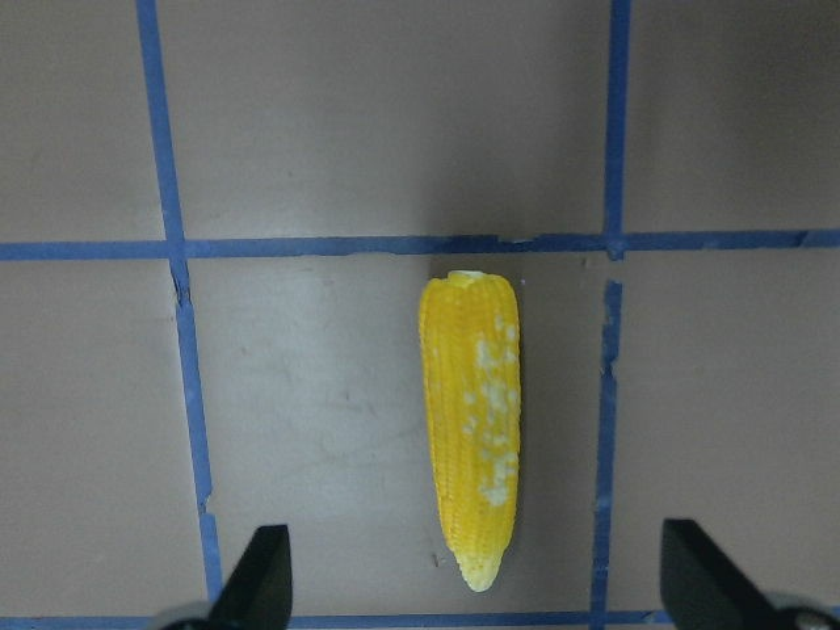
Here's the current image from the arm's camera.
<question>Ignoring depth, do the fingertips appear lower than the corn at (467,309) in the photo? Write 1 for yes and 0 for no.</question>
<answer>1</answer>
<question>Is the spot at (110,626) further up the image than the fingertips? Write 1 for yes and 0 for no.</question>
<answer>0</answer>
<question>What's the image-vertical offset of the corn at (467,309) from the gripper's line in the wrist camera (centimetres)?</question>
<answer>4.6cm up</answer>
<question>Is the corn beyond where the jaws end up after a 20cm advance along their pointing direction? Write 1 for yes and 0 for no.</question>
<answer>0</answer>
